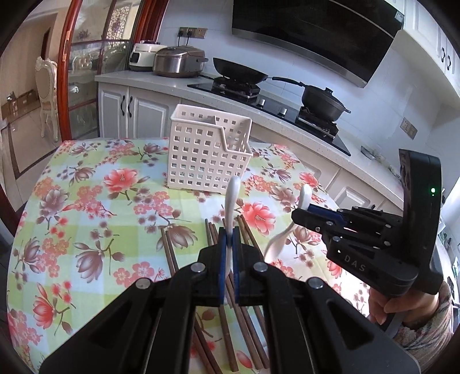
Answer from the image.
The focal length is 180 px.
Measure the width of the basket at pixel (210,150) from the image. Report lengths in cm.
14.2
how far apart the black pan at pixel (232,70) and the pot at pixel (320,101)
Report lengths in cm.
44.3
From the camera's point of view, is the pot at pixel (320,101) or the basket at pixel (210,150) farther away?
pot
